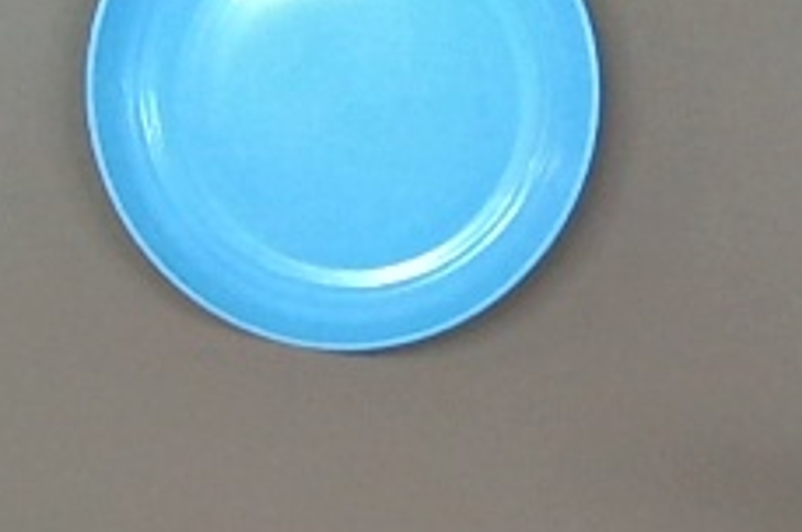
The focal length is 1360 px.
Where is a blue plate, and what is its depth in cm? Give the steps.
Pixel: (341, 89)
Edges: (85, 91), (604, 91)
Apparent span = 604 - 85 = 519 px
Real span ≈ 20.3 cm
Distance from the camera = focal length · real span / apparent span = 1360 · 20.3 / 519 = 53.2 cm
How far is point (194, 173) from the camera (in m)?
0.55
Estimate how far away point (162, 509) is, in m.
0.59
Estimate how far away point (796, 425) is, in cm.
56.5
